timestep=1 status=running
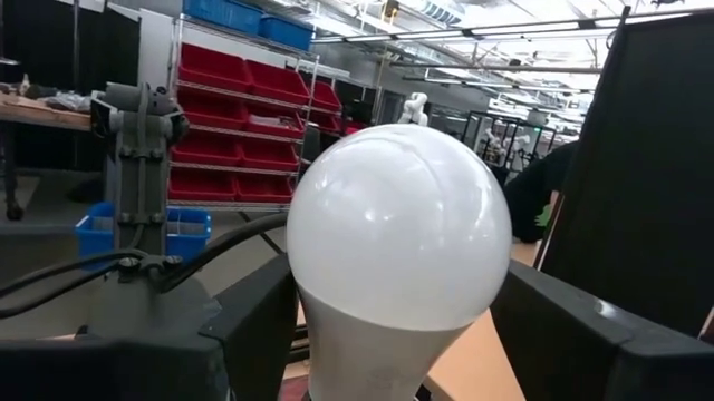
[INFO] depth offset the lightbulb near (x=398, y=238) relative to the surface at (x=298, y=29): -10 ft
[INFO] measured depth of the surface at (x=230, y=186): 11 ft
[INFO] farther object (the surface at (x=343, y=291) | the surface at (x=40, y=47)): The surface at (x=40, y=47)
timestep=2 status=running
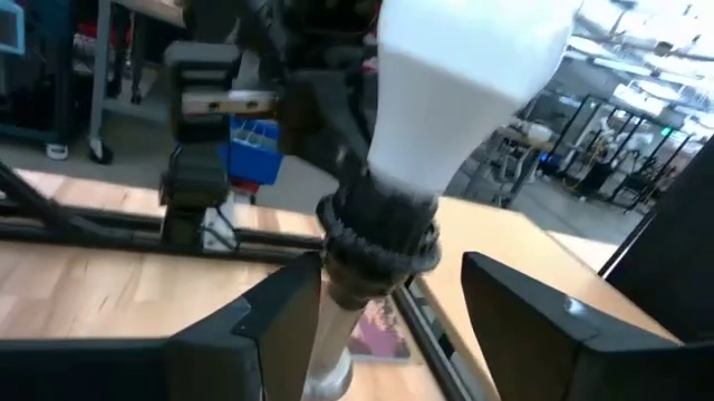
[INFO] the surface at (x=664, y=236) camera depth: 3 ft
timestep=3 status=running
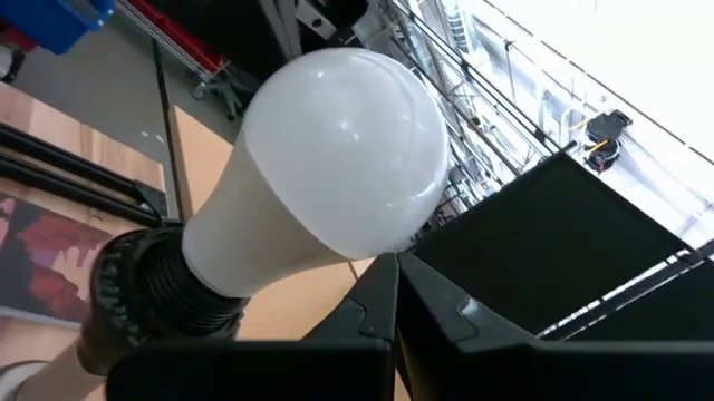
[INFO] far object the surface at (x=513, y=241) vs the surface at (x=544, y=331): The surface at (x=513, y=241)
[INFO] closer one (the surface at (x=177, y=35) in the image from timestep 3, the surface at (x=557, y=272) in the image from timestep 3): The surface at (x=557, y=272) in the image from timestep 3
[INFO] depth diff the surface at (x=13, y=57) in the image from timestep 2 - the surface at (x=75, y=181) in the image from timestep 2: 4 ft
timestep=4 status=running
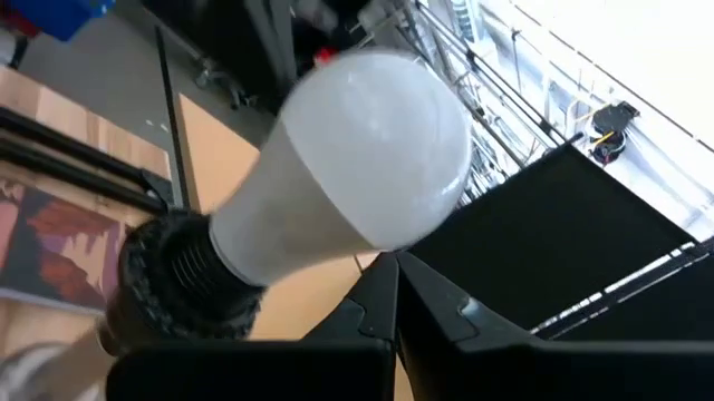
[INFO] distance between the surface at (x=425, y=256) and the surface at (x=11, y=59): 6 ft
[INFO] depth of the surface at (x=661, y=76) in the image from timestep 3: 10 ft
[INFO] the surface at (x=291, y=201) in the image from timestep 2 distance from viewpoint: 9 ft
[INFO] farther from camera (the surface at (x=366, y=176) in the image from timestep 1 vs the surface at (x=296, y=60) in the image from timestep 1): The surface at (x=296, y=60) in the image from timestep 1
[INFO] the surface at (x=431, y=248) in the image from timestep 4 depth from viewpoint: 4 ft
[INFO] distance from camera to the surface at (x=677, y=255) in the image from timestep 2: 3 ft
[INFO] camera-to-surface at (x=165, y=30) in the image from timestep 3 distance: 9 ft
